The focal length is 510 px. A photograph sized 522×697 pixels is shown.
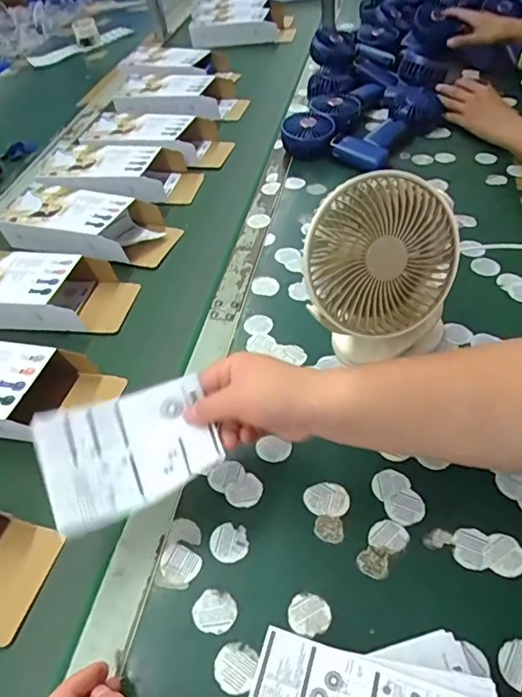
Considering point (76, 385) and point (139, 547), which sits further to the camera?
point (76, 385)

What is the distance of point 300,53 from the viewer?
3.502ft

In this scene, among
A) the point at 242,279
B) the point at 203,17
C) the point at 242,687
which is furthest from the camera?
the point at 203,17

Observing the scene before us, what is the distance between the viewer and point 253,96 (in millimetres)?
969

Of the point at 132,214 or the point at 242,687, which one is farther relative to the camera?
the point at 132,214

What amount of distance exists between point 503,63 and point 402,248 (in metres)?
0.67

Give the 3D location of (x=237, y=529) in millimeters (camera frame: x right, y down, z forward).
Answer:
(-21, 156, 435)

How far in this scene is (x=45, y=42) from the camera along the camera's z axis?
1879mm

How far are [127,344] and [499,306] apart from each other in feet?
1.47

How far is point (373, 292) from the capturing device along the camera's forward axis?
1.525ft

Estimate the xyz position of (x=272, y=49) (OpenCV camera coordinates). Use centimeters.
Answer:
(2.4, -64.1, 108.3)

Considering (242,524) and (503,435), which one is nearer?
(503,435)

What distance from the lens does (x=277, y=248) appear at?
2.205 feet

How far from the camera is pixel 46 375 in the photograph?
0.52 meters

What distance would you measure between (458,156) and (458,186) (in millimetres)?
86

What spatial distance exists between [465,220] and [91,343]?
51.6 centimetres

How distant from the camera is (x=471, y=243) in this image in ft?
2.13

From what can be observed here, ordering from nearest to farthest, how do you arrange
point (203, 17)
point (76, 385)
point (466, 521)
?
point (466, 521), point (76, 385), point (203, 17)

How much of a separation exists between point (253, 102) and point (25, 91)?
569 mm

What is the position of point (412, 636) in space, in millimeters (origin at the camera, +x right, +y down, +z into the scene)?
(113, 214, 377)

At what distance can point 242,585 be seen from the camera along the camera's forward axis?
1.333 feet

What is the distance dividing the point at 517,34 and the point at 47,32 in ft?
5.87

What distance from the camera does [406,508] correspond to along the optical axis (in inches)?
17.27
